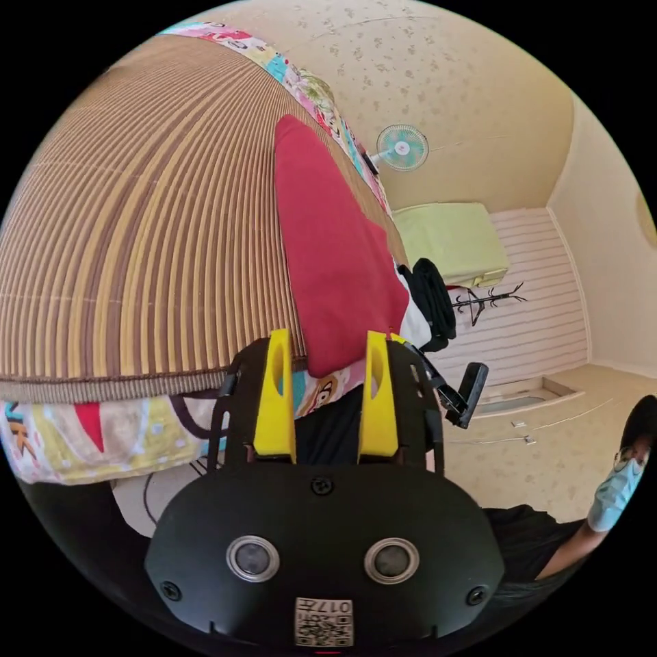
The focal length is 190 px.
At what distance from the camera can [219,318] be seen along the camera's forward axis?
4.89 inches

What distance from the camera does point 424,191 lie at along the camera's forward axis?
5.317 ft

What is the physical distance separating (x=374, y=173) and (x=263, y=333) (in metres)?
1.58

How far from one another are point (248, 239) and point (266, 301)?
62mm

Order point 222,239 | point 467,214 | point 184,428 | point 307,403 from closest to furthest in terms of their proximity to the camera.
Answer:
1. point 184,428
2. point 222,239
3. point 307,403
4. point 467,214

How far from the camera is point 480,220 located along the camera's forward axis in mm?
1604

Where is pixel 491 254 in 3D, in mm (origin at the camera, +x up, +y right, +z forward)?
(912, 1822, 1606)

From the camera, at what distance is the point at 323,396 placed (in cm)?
24.1

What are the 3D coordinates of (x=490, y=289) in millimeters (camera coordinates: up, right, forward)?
(562, 1957, 1839)

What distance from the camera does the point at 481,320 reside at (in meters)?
1.98

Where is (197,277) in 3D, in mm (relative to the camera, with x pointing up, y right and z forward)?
(40, -93, 112)

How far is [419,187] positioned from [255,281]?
229.9cm

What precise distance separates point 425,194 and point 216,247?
7.980 ft

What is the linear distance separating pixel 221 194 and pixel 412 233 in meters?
2.30

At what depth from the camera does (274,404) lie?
0.07m

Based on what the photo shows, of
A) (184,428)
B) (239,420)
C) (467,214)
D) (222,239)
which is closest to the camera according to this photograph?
(239,420)

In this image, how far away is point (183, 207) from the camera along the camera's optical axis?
102mm

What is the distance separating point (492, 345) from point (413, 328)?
2.23 metres

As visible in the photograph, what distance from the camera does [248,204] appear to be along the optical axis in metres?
0.16

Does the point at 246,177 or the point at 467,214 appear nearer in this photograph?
the point at 246,177

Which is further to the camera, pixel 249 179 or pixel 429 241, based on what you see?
pixel 429 241

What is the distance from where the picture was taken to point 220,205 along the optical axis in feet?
0.44

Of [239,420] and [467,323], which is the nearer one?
[239,420]
